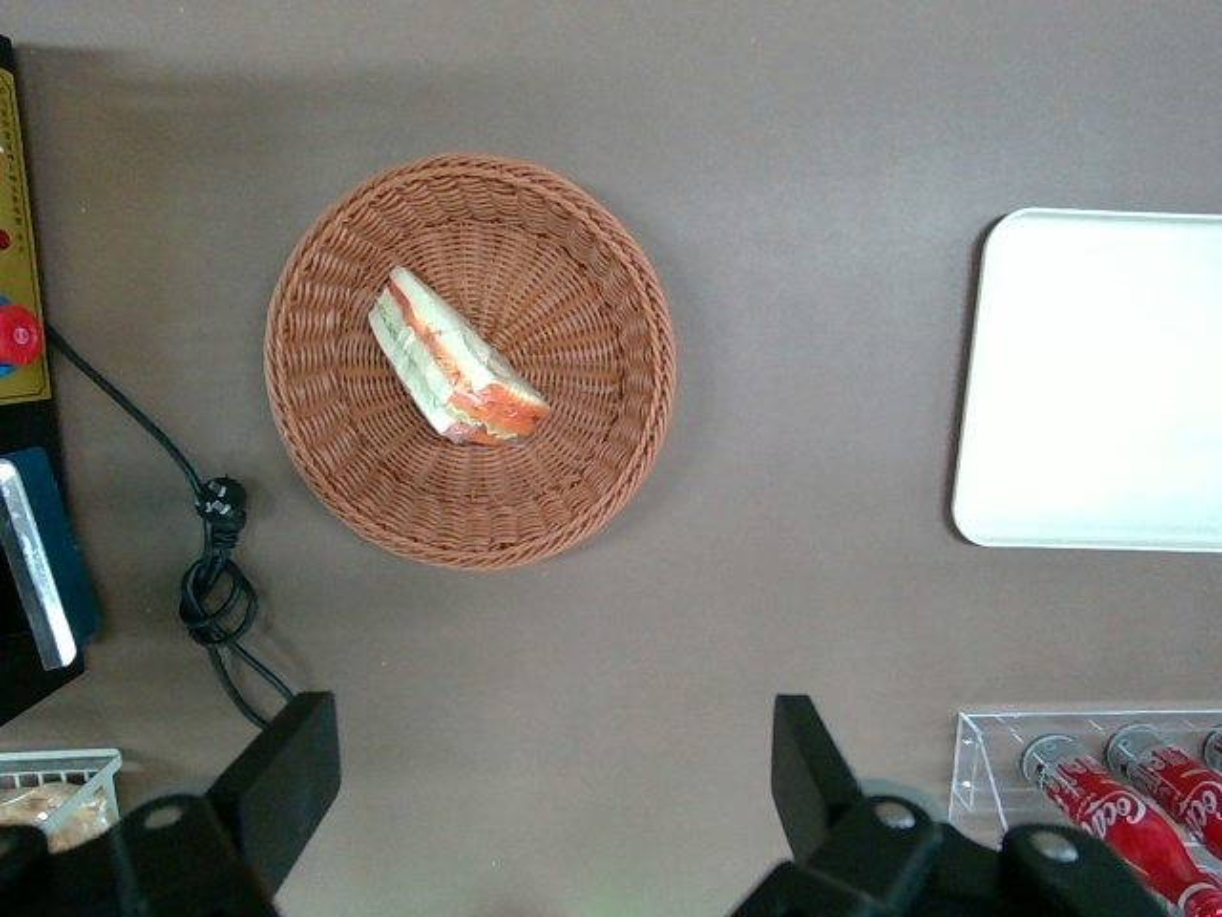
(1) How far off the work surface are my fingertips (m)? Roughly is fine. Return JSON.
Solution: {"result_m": 0.43}
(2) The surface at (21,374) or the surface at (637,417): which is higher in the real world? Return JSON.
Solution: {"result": "surface at (21,374)"}
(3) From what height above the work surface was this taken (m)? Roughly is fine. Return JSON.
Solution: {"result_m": 0.59}
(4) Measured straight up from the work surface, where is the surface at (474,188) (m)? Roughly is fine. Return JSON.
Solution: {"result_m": 0.04}
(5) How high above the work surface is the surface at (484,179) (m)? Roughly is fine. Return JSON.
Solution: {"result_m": 0.05}
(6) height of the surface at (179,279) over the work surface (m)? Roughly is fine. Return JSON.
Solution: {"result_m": 0.00}
